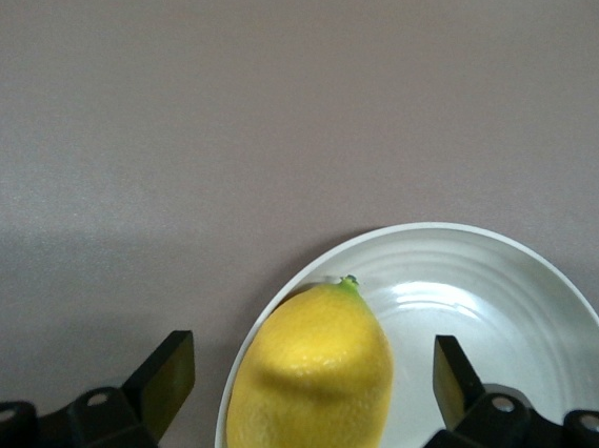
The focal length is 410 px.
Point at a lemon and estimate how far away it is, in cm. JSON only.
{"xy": [314, 377], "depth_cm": 14.3}
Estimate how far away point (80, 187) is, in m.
0.199
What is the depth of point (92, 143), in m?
0.202
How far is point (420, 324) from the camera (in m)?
0.202
